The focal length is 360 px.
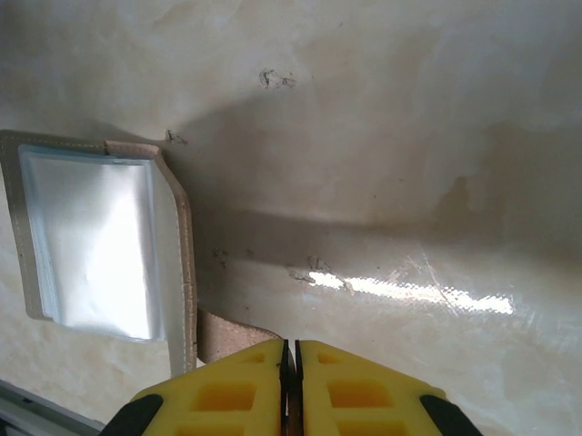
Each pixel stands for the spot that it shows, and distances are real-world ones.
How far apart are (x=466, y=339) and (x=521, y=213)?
0.05m

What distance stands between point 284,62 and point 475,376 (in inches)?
5.17

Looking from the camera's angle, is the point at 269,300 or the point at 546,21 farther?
the point at 269,300

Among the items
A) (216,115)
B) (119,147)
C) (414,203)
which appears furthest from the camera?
(119,147)

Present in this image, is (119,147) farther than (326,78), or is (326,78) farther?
(119,147)

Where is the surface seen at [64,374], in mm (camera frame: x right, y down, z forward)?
(-164, 110, 256)

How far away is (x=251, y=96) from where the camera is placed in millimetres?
134

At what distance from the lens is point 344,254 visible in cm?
13.6

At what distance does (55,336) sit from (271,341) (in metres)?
0.23

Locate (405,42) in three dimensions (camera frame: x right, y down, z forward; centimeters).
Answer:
(3.5, -5.5, 10.8)

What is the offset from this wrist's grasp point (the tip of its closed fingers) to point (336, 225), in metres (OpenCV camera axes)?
(0.016, -0.034, 0.041)

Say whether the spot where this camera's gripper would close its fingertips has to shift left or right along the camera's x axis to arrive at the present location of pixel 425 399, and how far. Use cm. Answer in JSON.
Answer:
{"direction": "right", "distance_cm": 2.3}

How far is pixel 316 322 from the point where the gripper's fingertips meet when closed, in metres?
0.06

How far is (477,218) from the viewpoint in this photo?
113 millimetres

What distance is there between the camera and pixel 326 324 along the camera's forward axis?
14.8 cm

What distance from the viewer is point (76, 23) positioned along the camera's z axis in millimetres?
159

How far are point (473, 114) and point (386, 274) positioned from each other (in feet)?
0.20

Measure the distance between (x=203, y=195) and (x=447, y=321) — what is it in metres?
0.11

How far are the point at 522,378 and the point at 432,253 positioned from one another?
0.05 meters

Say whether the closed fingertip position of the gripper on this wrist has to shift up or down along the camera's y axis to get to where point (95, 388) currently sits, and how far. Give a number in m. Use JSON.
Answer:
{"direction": "down", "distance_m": 0.079}

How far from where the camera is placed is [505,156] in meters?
0.10

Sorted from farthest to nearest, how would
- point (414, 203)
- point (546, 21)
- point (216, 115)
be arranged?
1. point (216, 115)
2. point (414, 203)
3. point (546, 21)

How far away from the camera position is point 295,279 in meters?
0.15

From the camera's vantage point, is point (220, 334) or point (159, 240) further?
point (159, 240)

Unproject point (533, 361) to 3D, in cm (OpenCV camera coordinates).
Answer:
(8.1, 4.7, 11.8)

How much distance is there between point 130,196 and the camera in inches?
6.64

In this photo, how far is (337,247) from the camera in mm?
136
